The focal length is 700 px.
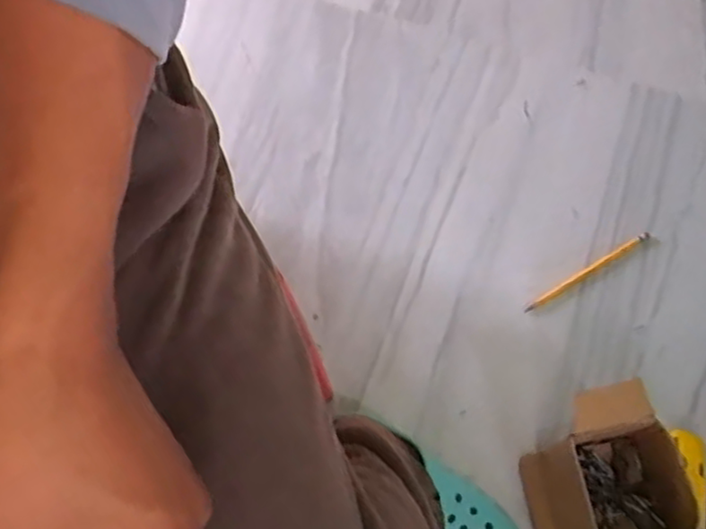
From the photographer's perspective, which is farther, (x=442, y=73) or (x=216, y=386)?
(x=442, y=73)

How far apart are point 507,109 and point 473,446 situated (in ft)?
1.523

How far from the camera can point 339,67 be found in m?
0.972

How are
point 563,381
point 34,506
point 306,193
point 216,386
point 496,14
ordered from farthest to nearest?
point 496,14, point 306,193, point 563,381, point 216,386, point 34,506

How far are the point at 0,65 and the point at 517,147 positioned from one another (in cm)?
79.9

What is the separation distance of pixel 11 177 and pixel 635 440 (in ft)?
2.266

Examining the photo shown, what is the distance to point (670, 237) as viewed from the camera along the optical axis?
90.3cm

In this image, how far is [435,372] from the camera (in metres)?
0.815

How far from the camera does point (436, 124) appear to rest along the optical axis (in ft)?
3.119

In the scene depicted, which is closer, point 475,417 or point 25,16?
point 25,16

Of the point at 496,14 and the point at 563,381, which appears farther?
the point at 496,14

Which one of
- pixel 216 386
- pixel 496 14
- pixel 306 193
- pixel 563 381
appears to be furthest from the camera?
pixel 496 14

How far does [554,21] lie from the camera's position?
1025mm

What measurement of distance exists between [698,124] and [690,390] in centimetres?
40.2

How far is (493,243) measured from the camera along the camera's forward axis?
0.873m

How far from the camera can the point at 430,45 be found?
39.56 inches

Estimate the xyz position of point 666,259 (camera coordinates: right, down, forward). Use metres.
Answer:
(0.405, -0.006, 0.888)

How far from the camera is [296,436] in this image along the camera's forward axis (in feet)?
1.014

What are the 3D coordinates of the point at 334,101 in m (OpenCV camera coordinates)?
(-0.025, -0.222, 0.956)

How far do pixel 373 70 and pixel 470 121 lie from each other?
0.155 metres

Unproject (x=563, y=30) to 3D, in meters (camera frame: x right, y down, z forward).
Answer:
(0.310, -0.345, 1.019)

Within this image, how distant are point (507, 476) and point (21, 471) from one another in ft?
2.089

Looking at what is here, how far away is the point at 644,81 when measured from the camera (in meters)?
0.963
